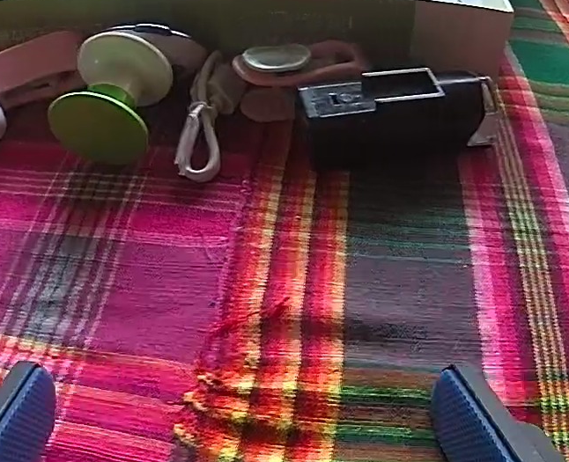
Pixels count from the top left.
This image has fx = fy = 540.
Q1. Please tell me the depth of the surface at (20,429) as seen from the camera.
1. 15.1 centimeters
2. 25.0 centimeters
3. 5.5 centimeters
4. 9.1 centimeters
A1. 4. 9.1 centimeters

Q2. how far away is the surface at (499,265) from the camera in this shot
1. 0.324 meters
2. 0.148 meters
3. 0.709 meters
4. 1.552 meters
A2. 2. 0.148 meters

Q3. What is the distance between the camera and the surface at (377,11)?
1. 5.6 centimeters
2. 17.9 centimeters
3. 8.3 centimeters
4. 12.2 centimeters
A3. 2. 17.9 centimeters

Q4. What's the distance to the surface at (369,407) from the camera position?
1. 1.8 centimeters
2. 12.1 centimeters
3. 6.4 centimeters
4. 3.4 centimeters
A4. 2. 12.1 centimeters

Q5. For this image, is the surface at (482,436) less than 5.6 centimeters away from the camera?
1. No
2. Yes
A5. 1. No

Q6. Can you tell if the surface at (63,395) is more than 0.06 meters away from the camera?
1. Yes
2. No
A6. 1. Yes

